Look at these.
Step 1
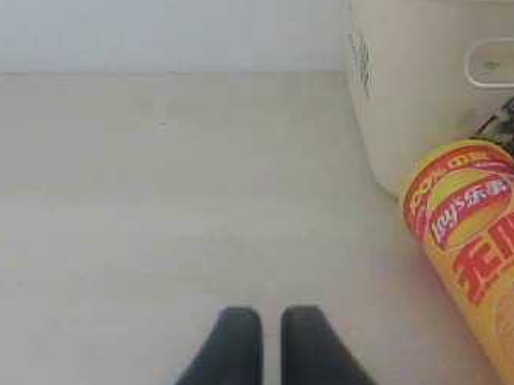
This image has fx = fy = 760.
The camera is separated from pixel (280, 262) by 18.1 inches.
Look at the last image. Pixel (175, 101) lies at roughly 25.7 inches from the camera.
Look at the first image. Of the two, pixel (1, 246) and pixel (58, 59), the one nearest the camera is pixel (1, 246).
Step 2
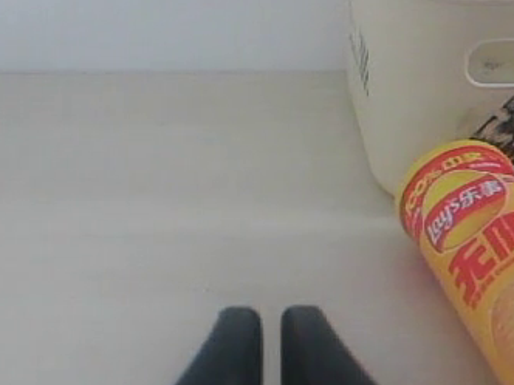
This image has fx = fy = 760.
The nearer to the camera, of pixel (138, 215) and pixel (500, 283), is pixel (500, 283).
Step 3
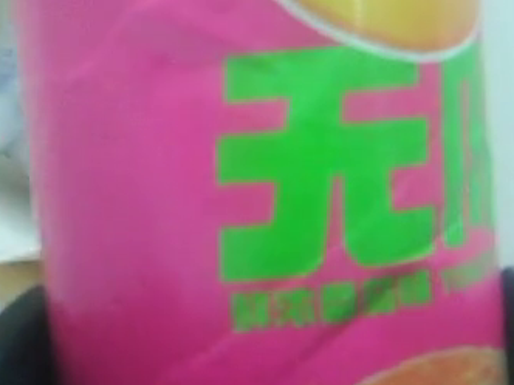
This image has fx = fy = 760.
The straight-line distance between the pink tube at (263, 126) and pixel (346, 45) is 0.5 inches.
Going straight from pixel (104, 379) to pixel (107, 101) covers 1.3 inches.
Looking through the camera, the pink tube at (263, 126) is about 3.3 inches away.
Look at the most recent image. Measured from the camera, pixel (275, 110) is 3.3 inches away.
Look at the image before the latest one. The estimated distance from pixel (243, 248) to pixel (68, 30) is 12.6 inches.
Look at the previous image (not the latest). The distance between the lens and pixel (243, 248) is 18.6 inches.
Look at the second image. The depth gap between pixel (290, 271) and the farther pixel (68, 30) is 9.1 inches.
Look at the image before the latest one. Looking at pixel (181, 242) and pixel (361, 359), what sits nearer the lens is pixel (361, 359).
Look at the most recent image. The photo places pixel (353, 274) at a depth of 3.4 inches.
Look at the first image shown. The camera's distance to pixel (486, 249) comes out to 14.5 inches.
